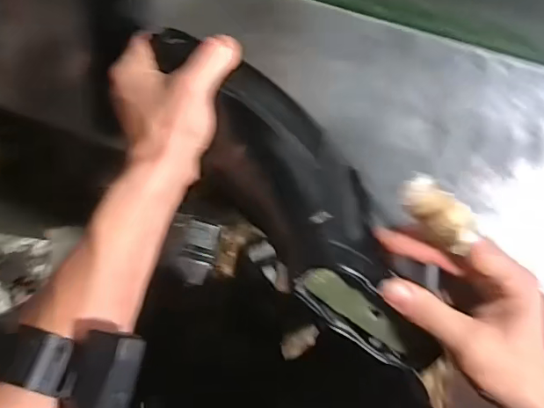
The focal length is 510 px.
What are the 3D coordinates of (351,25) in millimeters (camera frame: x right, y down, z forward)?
(83, -187, 537)

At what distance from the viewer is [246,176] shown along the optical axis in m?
0.377

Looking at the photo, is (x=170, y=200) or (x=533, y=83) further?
(x=533, y=83)

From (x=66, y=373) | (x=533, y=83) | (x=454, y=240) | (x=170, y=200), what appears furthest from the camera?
(x=533, y=83)

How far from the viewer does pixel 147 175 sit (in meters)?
0.357

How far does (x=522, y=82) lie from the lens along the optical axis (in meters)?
0.548

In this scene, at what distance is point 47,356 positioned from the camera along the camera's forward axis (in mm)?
304

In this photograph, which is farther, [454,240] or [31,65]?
[31,65]

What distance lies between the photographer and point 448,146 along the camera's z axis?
560mm

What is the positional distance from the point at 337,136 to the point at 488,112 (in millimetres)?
165

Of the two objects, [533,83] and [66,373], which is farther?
[533,83]

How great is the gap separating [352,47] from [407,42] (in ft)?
0.194

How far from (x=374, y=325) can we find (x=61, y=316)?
21.1 centimetres

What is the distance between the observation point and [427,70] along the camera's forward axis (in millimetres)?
551

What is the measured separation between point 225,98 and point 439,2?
1.279 feet

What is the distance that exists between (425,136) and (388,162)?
0.049 meters

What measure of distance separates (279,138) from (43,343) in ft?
0.664

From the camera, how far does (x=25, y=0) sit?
1.843ft

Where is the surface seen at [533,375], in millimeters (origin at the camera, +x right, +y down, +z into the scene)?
(172, 113, 339)

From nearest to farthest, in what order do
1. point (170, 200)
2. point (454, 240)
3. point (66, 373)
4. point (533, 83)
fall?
point (66, 373)
point (454, 240)
point (170, 200)
point (533, 83)

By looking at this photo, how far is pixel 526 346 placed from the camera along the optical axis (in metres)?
0.340

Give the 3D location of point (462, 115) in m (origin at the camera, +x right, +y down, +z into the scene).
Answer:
(0.207, -0.096, 0.557)

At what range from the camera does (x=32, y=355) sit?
30.2 centimetres
